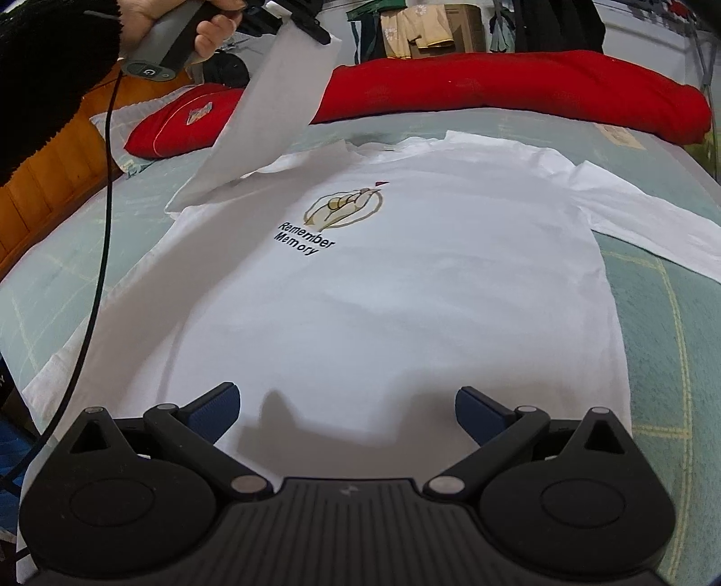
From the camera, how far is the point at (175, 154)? Looks like 37 in.
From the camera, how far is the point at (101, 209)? Looks like 28 in.
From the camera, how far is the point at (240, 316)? Looks like 9 in.
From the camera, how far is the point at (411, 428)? Looks like 6 in.
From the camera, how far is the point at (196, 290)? Looks like 11 in.
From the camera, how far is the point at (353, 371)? Looks like 7 in.
